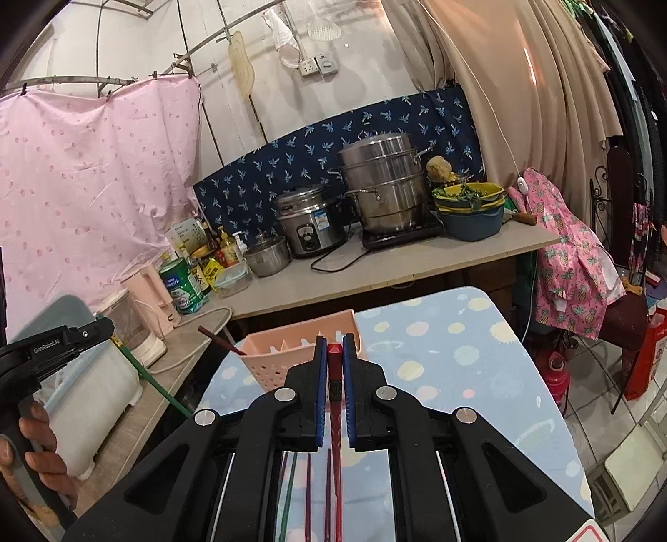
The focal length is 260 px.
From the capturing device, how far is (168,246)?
105.4 cm

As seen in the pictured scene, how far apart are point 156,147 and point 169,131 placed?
0.444 ft

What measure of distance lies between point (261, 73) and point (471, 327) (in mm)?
1443

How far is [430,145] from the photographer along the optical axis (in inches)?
38.85

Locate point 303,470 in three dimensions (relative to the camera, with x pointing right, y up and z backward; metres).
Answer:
(-0.047, -0.279, -0.302)

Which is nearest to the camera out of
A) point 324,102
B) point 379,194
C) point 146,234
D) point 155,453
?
point 155,453

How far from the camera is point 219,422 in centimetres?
6.2

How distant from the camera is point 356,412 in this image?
0.235 ft

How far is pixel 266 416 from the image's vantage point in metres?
0.07

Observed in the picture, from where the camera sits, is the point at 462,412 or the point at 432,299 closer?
the point at 462,412

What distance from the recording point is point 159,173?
92.9 cm

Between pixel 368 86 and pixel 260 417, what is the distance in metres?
1.37

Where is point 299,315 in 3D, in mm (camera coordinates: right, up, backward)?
(-110, -111, -793)

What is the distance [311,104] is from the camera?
1.06m

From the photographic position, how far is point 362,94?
1021mm

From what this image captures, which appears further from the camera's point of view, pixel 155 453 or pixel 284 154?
pixel 284 154

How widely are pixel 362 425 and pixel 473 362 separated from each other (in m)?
0.39

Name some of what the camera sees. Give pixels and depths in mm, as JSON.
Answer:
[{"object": "rice cooker", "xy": [309, 223], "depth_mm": 947}]
